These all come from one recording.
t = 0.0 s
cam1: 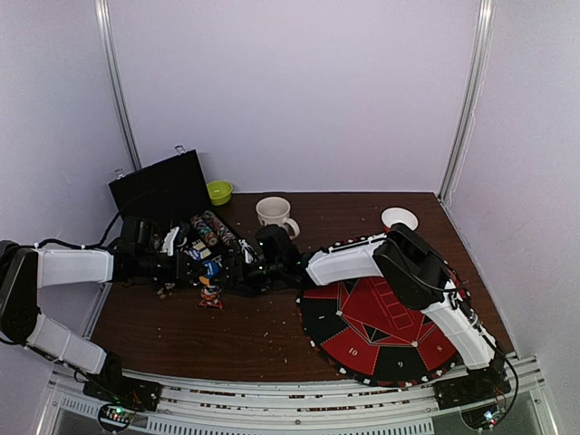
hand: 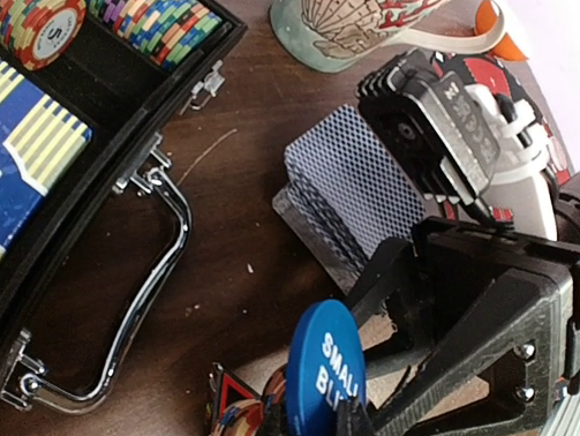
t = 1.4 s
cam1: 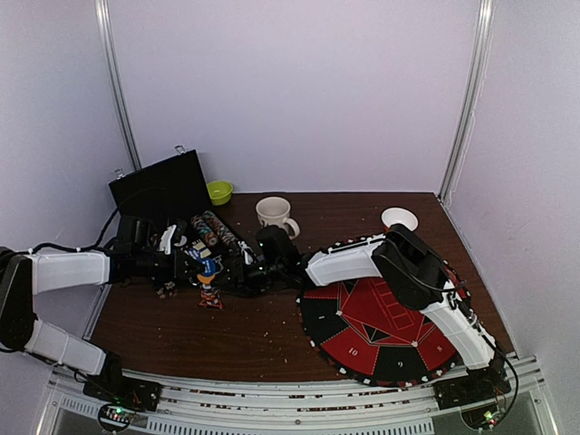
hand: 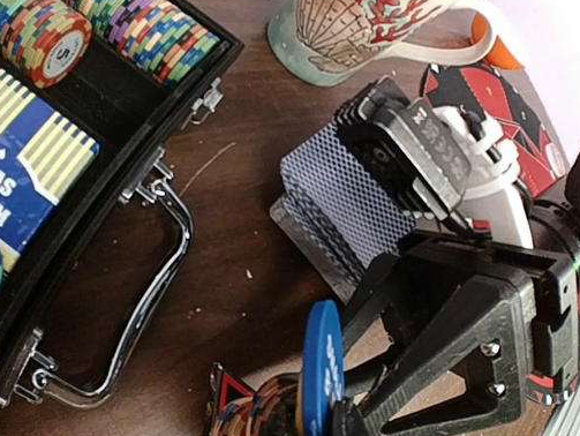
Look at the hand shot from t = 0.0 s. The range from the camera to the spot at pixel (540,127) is 118 mm.
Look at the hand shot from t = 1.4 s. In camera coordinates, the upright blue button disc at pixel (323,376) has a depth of 82 mm.
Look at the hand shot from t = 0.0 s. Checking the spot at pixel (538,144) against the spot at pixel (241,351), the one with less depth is the spot at pixel (538,144).
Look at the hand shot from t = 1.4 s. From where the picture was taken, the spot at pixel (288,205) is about 201 mm away.
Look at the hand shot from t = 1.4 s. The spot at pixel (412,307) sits 179 mm from the camera.
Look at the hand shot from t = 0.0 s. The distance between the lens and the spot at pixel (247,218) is 200 mm.
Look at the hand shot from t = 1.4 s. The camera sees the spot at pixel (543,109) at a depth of 635 mm.
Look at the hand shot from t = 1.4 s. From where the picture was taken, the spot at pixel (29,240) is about 126 mm away.
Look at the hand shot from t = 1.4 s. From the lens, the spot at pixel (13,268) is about 120 mm away.
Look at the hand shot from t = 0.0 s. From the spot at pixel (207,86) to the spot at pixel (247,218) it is 69 mm.
